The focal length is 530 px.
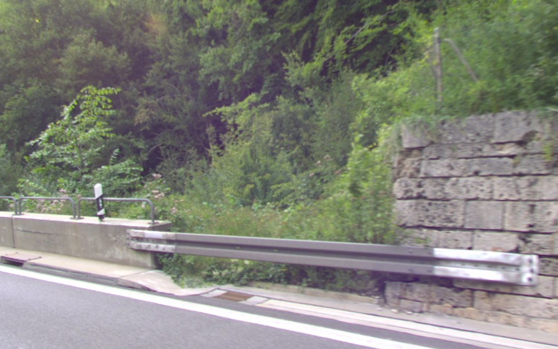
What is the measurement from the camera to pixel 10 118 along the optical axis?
24680mm

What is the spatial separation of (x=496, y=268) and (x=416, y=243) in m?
0.91

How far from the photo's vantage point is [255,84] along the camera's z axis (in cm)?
2201

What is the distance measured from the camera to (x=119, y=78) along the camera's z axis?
2487 cm

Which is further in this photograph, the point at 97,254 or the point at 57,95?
the point at 57,95

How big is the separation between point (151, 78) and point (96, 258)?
63.1 feet

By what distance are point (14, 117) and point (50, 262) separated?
59.3 ft

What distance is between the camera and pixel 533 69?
6187 mm

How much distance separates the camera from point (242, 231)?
350 inches

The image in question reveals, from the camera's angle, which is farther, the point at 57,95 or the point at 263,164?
the point at 57,95

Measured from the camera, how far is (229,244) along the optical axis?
7543mm

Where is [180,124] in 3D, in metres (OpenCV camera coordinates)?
(-4.26, -2.09, 22.69)

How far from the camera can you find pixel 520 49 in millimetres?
6421

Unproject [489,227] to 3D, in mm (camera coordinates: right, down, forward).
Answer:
(2278, 556, 5830)

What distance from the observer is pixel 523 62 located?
6.49 metres

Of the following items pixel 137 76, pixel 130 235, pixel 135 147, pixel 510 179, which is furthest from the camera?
pixel 137 76

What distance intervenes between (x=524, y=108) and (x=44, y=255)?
898cm

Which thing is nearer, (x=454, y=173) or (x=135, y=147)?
(x=454, y=173)

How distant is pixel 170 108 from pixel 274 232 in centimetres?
2026

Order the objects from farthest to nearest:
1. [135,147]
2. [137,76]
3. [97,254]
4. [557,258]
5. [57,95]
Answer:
[137,76]
[57,95]
[135,147]
[97,254]
[557,258]

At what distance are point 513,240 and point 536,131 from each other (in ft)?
3.98

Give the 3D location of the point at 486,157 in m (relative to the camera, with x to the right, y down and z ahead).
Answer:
(2.34, -0.19, 6.11)

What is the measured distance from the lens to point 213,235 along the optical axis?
9164mm
